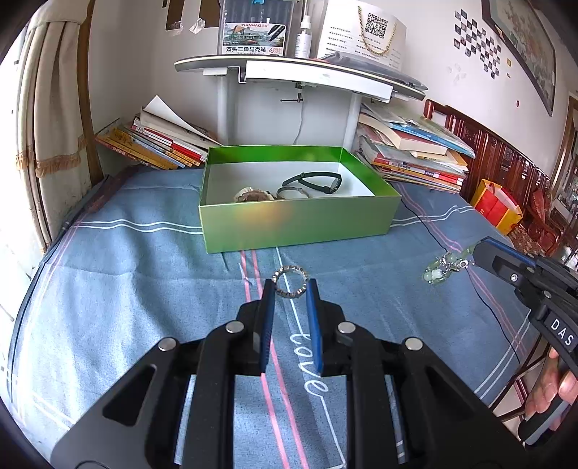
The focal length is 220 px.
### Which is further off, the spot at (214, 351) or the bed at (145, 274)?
the bed at (145, 274)

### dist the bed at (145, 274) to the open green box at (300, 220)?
about 20.5 centimeters

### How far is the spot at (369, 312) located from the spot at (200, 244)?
about 22.8 centimeters

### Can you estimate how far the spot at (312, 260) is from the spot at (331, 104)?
about 50.2 centimeters

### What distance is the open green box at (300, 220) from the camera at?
about 27.1 centimeters

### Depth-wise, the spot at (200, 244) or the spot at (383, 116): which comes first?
the spot at (200, 244)

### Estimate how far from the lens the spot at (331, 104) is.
about 56.7 centimeters

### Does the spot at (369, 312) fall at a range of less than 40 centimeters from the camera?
yep

